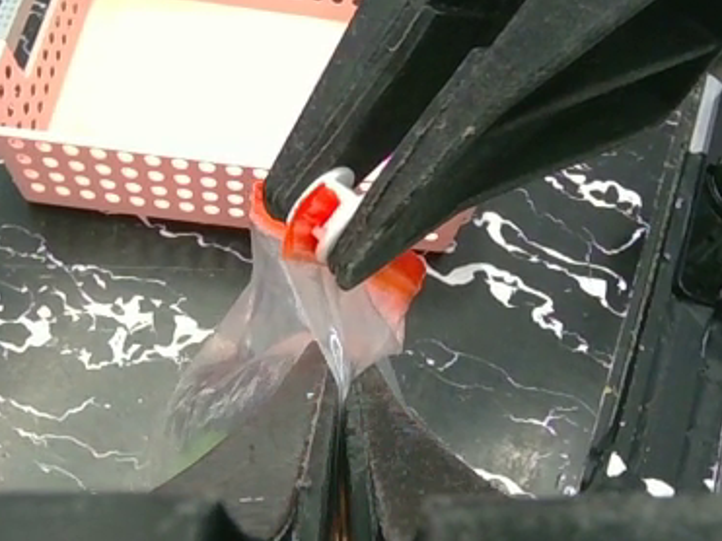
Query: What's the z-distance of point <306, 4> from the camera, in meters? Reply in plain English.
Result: The depth of point <306, 4> is 0.559 meters.
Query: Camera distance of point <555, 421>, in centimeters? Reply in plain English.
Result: Looking through the camera, point <555, 421> is about 44.6 centimeters away.
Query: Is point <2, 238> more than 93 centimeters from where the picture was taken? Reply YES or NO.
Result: NO.
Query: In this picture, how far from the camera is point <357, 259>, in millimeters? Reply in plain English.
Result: Point <357, 259> is at a depth of 130 millimeters.
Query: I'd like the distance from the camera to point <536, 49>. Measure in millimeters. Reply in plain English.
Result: Point <536, 49> appears at a camera distance of 112 millimeters.
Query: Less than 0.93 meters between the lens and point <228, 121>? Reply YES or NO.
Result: YES.
